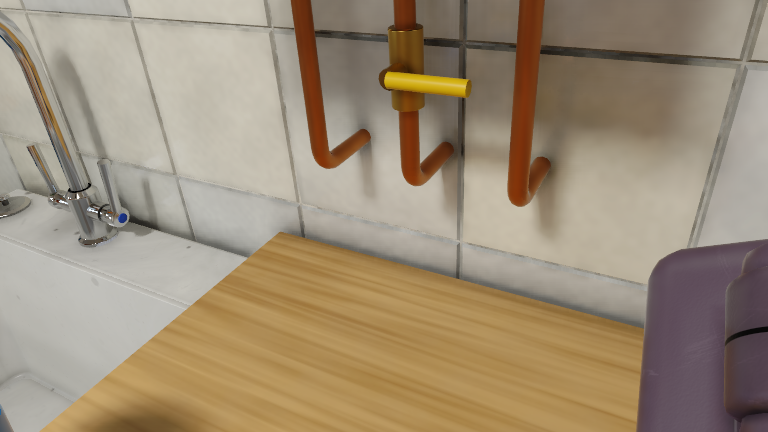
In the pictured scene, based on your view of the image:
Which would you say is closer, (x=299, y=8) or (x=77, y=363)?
(x=299, y=8)

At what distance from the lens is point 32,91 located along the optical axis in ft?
2.230

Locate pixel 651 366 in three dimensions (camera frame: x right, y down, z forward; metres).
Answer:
(0.055, 0.031, 0.112)

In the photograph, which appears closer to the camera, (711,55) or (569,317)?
(711,55)

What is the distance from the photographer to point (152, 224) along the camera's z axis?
0.832 meters

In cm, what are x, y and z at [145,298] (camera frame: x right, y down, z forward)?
(-29.8, 10.3, 68.9)

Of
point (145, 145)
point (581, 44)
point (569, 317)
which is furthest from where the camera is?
point (145, 145)

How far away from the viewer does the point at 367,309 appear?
0.551 metres

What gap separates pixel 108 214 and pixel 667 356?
0.761 meters

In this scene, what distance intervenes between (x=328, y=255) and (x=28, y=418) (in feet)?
2.189

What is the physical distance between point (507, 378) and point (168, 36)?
51.1cm

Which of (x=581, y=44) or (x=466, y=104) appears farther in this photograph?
(x=466, y=104)

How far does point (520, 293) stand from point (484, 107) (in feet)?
0.654

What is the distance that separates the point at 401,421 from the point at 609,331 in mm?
213

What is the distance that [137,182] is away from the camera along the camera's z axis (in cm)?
79.6

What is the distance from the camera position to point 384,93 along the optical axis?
52.4cm

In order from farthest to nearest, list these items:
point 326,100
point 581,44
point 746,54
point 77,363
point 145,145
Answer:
point 77,363
point 145,145
point 326,100
point 581,44
point 746,54

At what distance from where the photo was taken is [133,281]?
0.708 m

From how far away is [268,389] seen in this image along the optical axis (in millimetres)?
471

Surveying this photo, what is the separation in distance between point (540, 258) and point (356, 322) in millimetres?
188

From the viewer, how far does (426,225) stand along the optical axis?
0.580 metres

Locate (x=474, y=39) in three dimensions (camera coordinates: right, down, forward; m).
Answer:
(0.075, -0.146, 0.458)

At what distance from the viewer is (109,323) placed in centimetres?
76.7
